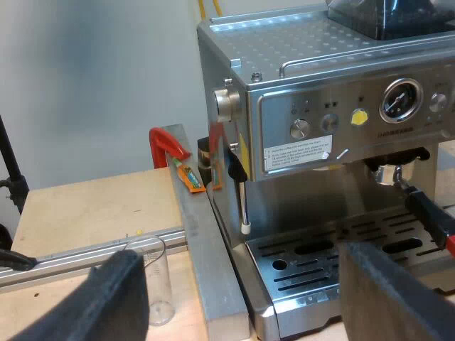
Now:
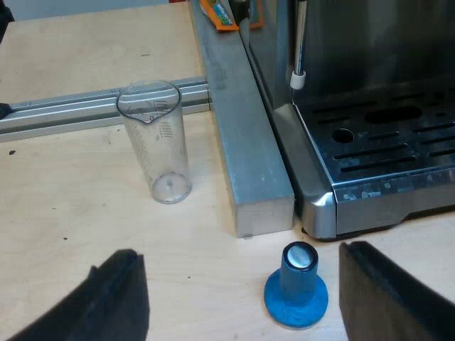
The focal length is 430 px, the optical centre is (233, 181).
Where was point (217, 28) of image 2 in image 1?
[190, 190]
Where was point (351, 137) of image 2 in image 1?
[285, 265]
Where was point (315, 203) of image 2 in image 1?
[262, 315]
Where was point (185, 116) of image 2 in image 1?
[168, 256]
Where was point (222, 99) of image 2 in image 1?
[195, 243]
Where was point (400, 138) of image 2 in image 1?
[318, 263]
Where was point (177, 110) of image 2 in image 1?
[163, 255]
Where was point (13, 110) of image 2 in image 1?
[38, 262]
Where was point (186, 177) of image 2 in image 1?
[170, 304]
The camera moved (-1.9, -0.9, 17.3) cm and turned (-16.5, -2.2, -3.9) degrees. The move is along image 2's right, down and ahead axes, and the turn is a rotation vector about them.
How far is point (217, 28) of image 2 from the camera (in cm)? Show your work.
In image 1: (190, 190)
Lens distortion: small
Corrected for the turn = (190, 190) rotated by (16.5, 2.2, 3.9) degrees = (209, 61)
Shift in y = 61 - 28 = 33 px
Pixels from centre = 61 - 181 = -120 px
Depth = (focal length * move down - pixels from centre * move ahead) / shift = (430 * (-0.9) - (-120) * 17.3) / 33 = (-387 - (-2076)) / 33 = 1689 / 33 = 51.2 cm
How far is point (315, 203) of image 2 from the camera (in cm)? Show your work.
In image 1: (262, 315)
Lens distortion: small
Corrected for the turn = (262, 315) rotated by (16.5, 2.2, 3.9) degrees = (272, 189)
Shift in x = 272 - 315 = -43 px
Pixels from centre = 272 - 233 = 39 px
Depth = (focal length * move right - pixels from centre * move ahead) / shift = (430 * (-1.9) - 39 * 17.3) / (-43) = (-817 - 674.7) / (-43) = -1491.7 / (-43) = 34.7 cm
